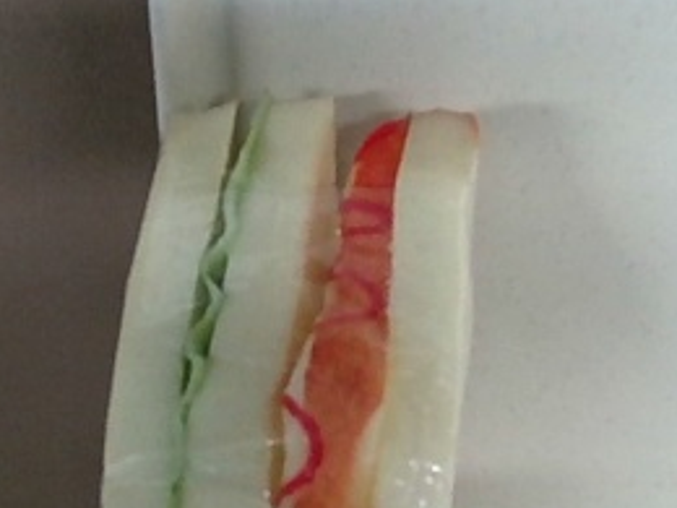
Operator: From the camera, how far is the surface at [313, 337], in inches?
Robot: 4.8 in
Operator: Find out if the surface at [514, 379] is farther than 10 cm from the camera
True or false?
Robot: true
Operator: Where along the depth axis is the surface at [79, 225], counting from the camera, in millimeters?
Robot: 200 mm
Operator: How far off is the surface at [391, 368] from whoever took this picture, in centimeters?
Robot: 12.2 cm
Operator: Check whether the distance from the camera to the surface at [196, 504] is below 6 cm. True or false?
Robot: false
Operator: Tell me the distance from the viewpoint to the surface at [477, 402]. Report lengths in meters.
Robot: 0.199 m
